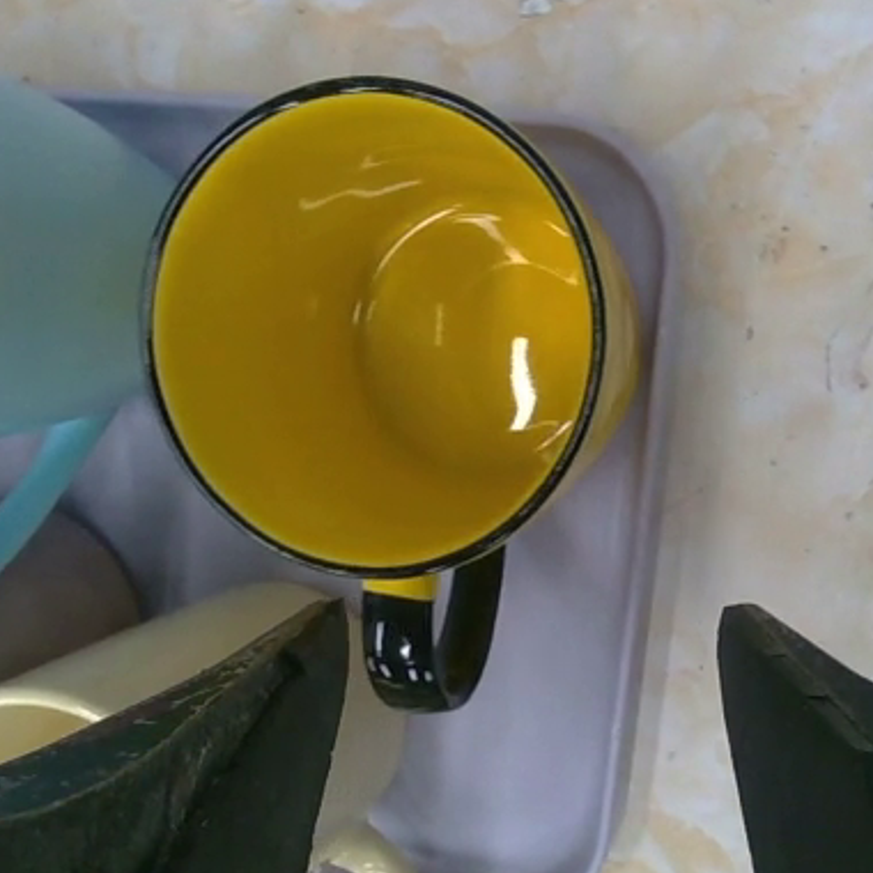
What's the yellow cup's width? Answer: About 8.7 centimeters.
